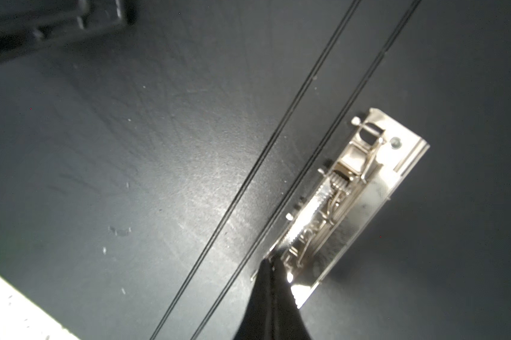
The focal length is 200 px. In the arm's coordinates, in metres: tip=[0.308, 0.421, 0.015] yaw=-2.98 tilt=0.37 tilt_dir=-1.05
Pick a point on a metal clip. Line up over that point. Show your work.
Metal clip: at (354, 199)
Spot straight below the gripper: (273, 260)
Gap right in the picture ≈ 0.036 m
Gap up in the picture ≈ 0.033 m
Picture right, in the arm's axes = (cos(yaw), sin(yaw)) = (cos(-2.98), sin(-2.98)) = (-0.987, -0.161)
Picture up, in the arm's axes = (-sin(yaw), cos(yaw)) = (0.161, -0.987)
Move = gap right * picture right + gap up * picture up = 0.036 * (-0.987, -0.161) + 0.033 * (0.161, -0.987) = (-0.030, -0.038) m
Target = tip + move = (0.308, 0.421) + (-0.030, -0.038) = (0.278, 0.383) m
Length of the move = sqrt((-0.030)^2 + (-0.038)^2) = 0.048 m
Lined up before the move (within 0.02 m)? 0.048 >= 0.02, so no
